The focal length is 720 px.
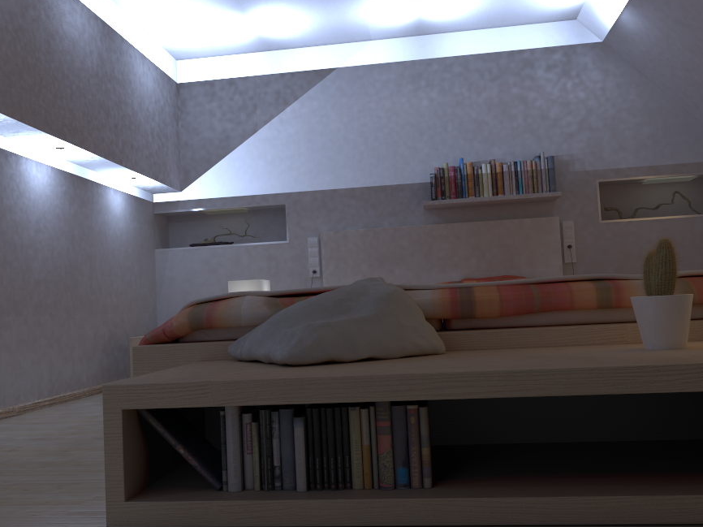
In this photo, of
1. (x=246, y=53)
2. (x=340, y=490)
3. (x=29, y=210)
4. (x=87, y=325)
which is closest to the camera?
(x=340, y=490)

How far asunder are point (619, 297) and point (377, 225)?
3.14 meters

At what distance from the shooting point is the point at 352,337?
1.85 m

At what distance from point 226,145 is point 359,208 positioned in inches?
43.8

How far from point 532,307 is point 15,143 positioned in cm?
278

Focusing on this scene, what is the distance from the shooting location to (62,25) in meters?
3.72

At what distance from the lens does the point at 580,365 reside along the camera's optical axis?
1467 millimetres

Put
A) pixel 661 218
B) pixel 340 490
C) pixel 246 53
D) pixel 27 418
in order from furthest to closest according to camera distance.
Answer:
pixel 246 53, pixel 661 218, pixel 27 418, pixel 340 490

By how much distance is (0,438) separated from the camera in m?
2.80

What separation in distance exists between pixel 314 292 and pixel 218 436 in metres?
0.59

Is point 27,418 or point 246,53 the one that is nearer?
point 27,418

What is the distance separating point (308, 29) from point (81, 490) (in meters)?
3.84

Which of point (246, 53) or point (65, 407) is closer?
point (65, 407)

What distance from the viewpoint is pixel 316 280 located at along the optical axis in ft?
17.1

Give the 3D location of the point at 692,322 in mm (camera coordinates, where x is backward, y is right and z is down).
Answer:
(-2019, 941, 164)

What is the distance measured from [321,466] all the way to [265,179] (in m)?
3.94

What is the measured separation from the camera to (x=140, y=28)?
476 centimetres

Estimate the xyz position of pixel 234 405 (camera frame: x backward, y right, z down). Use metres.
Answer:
(-1.51, -0.25, 0.30)

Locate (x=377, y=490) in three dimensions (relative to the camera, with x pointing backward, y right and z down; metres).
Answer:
(-1.53, 0.05, 0.48)

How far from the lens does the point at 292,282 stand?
5.24 metres

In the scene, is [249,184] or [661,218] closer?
[661,218]

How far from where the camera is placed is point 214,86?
5391 mm

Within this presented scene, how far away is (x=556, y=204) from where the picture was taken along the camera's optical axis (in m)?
5.05
